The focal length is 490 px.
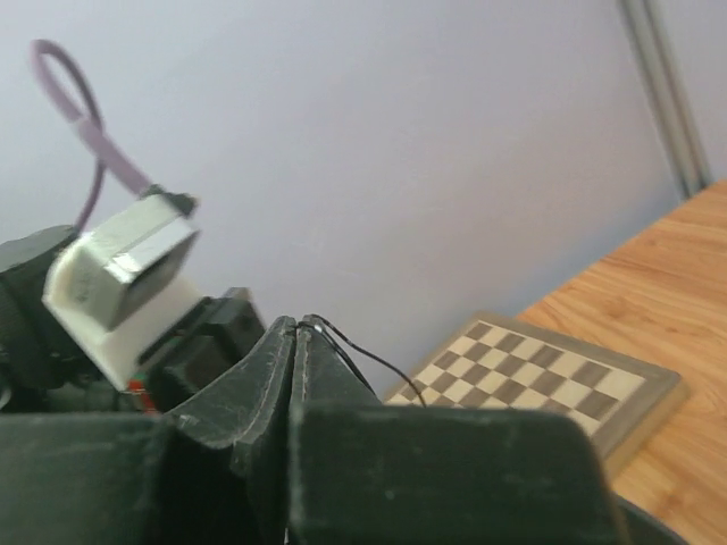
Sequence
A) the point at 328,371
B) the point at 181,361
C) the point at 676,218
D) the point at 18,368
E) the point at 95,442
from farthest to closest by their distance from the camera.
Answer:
the point at 676,218
the point at 18,368
the point at 181,361
the point at 328,371
the point at 95,442

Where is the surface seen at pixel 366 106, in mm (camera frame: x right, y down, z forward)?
(2, -212, 623)

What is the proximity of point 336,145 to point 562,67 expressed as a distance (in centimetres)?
32.5

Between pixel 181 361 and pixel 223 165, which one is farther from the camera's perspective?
pixel 223 165

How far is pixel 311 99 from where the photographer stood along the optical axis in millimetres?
603

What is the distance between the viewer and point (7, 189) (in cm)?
53.3

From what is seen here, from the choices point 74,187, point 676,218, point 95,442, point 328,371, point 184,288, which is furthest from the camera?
point 676,218

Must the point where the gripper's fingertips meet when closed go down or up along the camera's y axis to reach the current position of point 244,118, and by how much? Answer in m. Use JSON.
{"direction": "up", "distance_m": 0.207}

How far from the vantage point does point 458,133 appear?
0.67m

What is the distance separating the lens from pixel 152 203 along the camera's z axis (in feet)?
0.59

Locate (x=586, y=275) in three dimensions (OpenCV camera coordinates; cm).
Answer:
(30.9, 0.4, 71.4)

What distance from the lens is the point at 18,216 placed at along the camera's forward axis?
1.781 feet

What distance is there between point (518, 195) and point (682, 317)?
24.9 centimetres

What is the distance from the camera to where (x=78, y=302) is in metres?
0.17

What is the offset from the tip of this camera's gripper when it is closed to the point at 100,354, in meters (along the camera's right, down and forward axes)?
(-0.080, 0.015, 0.030)

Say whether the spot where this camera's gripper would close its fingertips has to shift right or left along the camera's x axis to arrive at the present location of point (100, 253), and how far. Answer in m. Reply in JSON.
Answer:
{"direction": "left", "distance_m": 0.069}

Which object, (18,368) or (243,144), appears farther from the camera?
(243,144)

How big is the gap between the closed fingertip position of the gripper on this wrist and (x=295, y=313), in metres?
0.53

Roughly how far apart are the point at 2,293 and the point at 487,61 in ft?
2.03

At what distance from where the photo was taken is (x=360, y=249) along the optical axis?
673mm

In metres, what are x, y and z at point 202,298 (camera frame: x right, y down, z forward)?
(-0.076, 0.012, 0.225)

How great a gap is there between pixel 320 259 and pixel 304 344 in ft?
1.80

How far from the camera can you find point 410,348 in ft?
2.40

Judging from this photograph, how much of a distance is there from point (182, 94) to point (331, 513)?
0.62 metres

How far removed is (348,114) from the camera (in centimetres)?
62.0

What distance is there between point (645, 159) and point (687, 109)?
0.258 ft

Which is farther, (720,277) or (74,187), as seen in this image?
(720,277)
